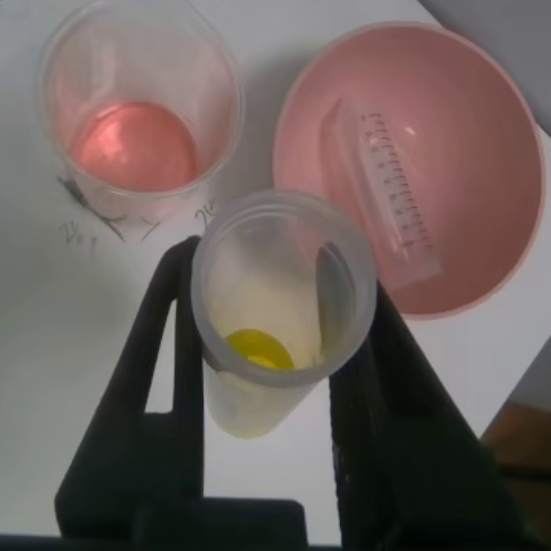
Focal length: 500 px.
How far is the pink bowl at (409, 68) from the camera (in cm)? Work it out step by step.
Physical span ≈ 14.7 cm
Opposite edges: (318, 57), (521, 260)
Span in the image = √((521 - 318)² + (260 - 57)²) = 287 px
Distance from the camera = focal length · physical span / span in the image = 500 · 14.7 / 287 = 25.6 cm
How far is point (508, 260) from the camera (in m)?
0.258
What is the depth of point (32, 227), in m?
0.280
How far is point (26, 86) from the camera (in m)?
0.282
